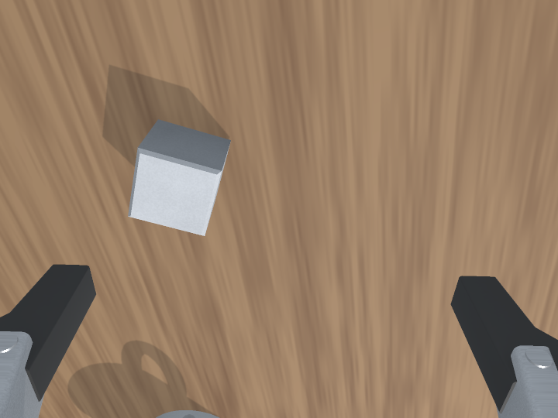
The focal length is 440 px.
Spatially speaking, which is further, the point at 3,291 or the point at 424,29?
the point at 3,291

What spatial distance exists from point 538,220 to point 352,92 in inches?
4.42

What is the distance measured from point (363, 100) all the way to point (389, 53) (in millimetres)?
20

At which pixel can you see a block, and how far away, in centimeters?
(177, 176), 16.9 centimeters

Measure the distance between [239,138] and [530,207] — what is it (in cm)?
14.0

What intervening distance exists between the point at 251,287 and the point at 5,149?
0.135m

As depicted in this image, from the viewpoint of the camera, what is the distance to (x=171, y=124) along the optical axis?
0.620 feet

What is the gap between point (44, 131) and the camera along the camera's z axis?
0.640 ft

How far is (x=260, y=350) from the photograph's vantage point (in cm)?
26.7

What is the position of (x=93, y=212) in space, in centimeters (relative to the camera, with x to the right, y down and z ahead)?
(-9.1, 0.2, 21.7)

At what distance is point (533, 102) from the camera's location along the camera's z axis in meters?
0.182

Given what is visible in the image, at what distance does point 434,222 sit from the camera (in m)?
0.215

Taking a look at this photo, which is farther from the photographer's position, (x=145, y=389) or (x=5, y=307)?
(x=145, y=389)

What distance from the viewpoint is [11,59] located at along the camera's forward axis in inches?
7.04

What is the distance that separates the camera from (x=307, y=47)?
173mm

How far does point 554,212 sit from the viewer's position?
8.25 inches

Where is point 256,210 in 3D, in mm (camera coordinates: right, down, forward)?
(-11, 1, 214)
